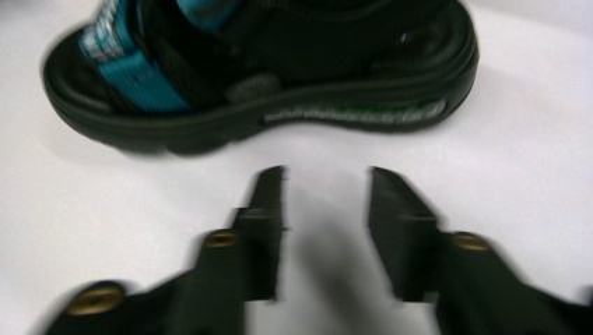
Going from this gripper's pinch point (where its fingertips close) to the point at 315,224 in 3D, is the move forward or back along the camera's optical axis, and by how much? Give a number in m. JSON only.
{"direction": "forward", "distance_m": 0.021}

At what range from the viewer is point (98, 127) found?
129 mm

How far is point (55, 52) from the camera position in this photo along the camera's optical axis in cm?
13.8

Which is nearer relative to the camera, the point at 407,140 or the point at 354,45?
the point at 354,45

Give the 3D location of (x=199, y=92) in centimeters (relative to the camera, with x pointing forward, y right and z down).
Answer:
(13.2, -4.2, -3.3)

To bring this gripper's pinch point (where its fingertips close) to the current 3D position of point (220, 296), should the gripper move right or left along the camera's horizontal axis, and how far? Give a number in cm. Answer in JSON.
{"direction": "left", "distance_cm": 2.2}

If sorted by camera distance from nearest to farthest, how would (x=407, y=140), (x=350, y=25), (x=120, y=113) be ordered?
1. (x=350, y=25)
2. (x=120, y=113)
3. (x=407, y=140)

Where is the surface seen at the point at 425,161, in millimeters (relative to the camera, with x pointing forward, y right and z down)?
(147, 63, -3)

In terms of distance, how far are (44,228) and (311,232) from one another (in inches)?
4.49

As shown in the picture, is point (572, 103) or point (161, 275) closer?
point (161, 275)

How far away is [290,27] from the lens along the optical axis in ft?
0.351

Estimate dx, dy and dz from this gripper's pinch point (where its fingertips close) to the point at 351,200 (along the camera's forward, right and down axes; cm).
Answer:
(2.6, 1.6, 0.8)

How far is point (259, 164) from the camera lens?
5.87 inches

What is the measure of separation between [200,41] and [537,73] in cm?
18.2

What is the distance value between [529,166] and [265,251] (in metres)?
0.140

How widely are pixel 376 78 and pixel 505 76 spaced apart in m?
0.094

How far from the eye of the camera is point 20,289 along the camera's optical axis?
11.5 centimetres

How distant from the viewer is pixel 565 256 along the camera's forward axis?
0.122 meters

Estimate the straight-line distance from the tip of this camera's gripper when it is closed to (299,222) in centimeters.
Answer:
2.9

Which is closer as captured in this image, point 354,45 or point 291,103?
point 354,45

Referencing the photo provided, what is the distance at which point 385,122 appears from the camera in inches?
5.71

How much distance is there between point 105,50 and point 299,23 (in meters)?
0.073

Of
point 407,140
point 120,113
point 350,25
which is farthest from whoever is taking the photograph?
point 407,140

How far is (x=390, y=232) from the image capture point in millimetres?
80

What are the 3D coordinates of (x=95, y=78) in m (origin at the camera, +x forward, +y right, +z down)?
(0.130, -0.086, -0.038)

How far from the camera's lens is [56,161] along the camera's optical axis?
0.482 feet

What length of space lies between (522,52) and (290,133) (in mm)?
148
